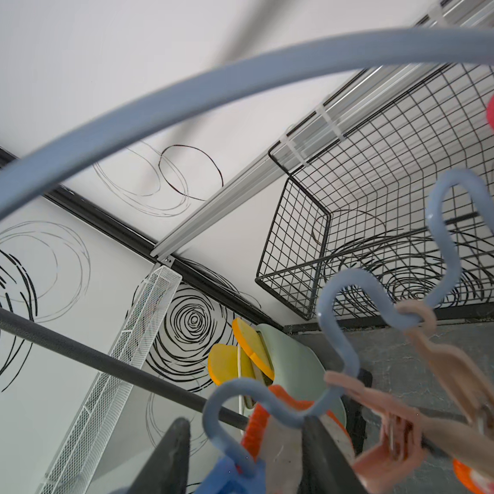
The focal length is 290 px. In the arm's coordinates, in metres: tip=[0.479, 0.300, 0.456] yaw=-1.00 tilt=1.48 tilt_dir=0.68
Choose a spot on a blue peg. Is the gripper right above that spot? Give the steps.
Blue peg: at (229, 488)
Spot straight below the gripper: (247, 422)
Offset right in the picture ≈ -0.014 m
Offset up in the picture ≈ -0.013 m
Picture right, in the arm's axes = (cos(yaw), sin(yaw)) = (cos(-1.00), sin(-1.00)) = (0.540, -0.841)
Picture up, in the arm's axes = (-sin(yaw), cos(yaw)) = (0.841, 0.540)
Move = offset right × picture right + offset up × picture up = -0.014 × (0.540, -0.841) + (-0.013) × (0.841, 0.540) = (-0.018, 0.005) m
New position = tip + move = (0.479, 0.300) + (-0.018, 0.005) = (0.461, 0.305) m
Length of the move = √((-0.018)² + 0.005²) = 0.019 m
Lined up (within 0.02 m)? 0.019 < 0.02, so yes
